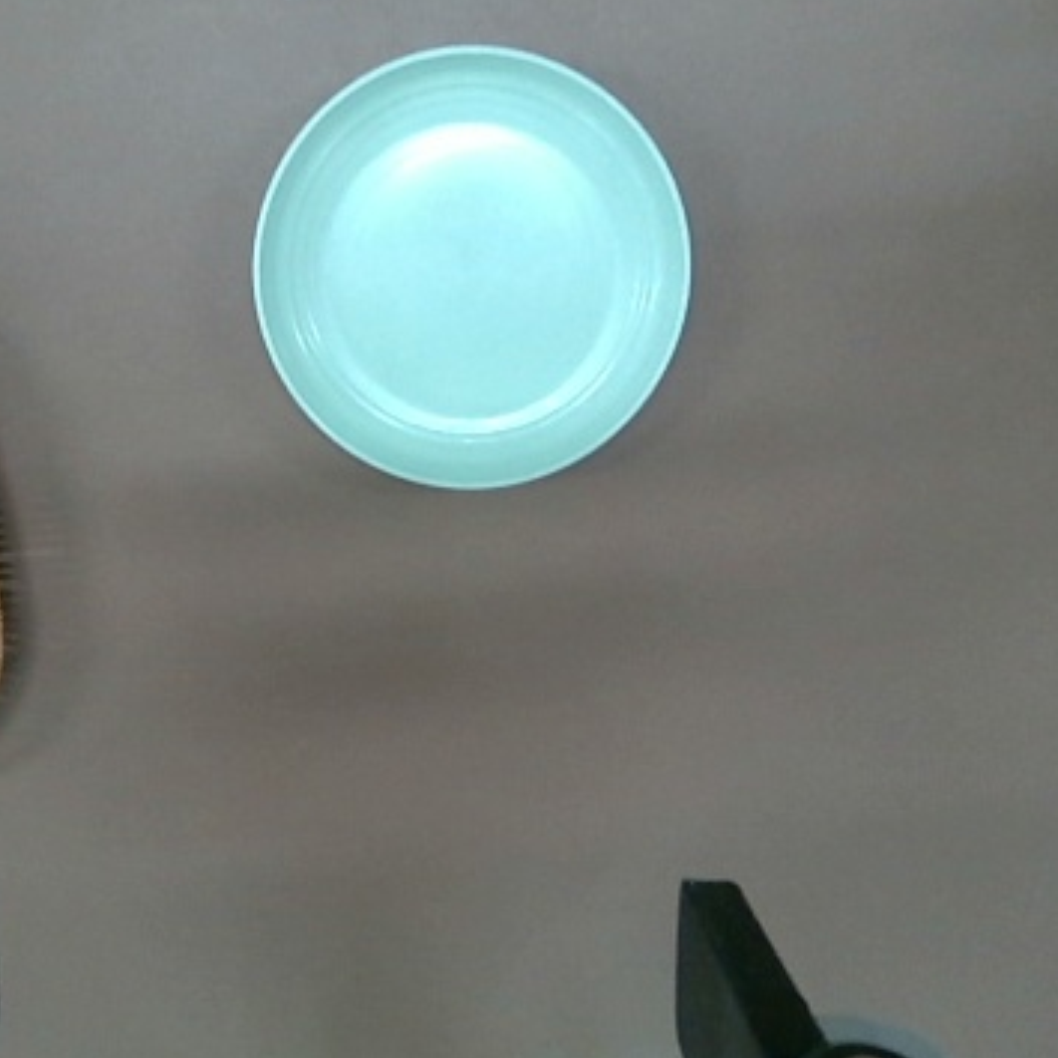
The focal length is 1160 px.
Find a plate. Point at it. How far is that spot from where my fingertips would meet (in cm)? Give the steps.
Where the fingertips would meet: at (340, 905), depth ≈ 16.4 cm
Plate: at (473, 261), depth ≈ 54.0 cm
Forward = object depth - fingertip depth = 54.0 - 16.4 = 37.6 cm
Right of the fingertips ≈ 3.9 cm
Down from the fingertips ≈ -15.8 cm
Total distance = sqrt(forward^2 + right^2 + down^2) = sqrt(37.6^2 + 3.9^2 + (-15.8)^2) = 41.0 cm
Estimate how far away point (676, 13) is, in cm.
52.0
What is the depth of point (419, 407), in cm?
55.3
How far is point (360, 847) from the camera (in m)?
0.613
